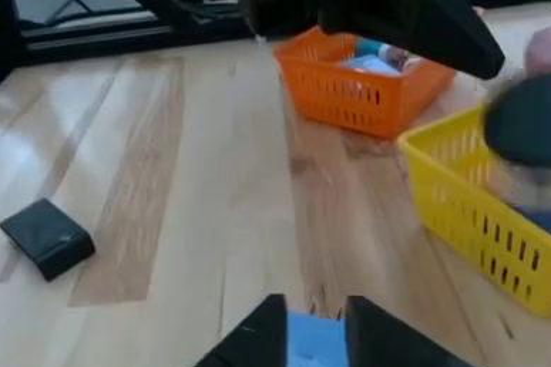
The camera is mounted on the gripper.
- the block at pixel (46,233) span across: 3.4 cm
